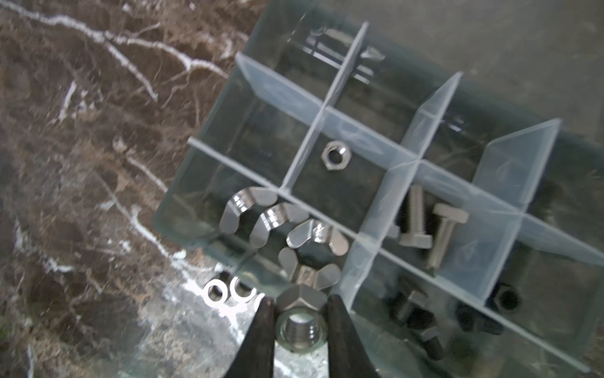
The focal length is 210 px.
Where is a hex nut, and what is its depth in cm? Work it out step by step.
Position in the image: (336, 146)
Edge pixels: (321, 155), (351, 155)
Apparent size = 351 - 321 = 30 px
Actual size ~ 2.6 cm
Distance = focal length * actual size / apparent size = 210 * 2.6 / 30 = 18.2 cm
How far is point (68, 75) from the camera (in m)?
0.22
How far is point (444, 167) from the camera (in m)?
0.20
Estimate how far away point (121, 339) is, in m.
0.20
